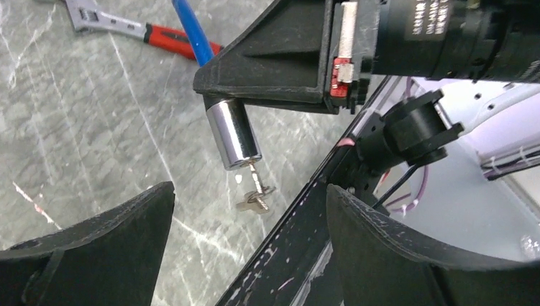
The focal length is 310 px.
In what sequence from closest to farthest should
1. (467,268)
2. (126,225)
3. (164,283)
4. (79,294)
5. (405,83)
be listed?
(467,268)
(79,294)
(126,225)
(164,283)
(405,83)

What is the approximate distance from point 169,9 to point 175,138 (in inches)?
8.12

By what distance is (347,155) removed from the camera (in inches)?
18.86

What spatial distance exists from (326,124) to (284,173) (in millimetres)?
130

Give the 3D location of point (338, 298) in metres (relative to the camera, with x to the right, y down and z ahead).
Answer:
(0.083, 0.177, 0.378)

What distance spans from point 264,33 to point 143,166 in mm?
224

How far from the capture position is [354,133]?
0.517 metres

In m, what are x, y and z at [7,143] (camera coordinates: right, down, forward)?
(-0.246, -0.009, 0.282)

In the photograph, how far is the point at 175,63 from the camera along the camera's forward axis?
40.8 centimetres

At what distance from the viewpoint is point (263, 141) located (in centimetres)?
42.7

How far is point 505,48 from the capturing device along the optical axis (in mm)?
146

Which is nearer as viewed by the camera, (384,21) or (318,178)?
(384,21)

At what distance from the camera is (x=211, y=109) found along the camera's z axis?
189 millimetres

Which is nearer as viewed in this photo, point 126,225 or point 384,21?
point 126,225

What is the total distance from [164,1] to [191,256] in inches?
13.99

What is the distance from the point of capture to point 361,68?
0.148 m

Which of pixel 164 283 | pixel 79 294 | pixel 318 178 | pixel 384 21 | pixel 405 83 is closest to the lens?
pixel 79 294

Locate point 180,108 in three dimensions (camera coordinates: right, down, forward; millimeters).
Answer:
(-112, -56, 386)

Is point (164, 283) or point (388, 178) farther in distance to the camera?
point (388, 178)

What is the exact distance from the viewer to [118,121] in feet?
1.117

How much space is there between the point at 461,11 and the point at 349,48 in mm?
53

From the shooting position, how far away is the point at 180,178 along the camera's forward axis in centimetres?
35.0

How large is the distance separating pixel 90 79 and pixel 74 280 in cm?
33.8
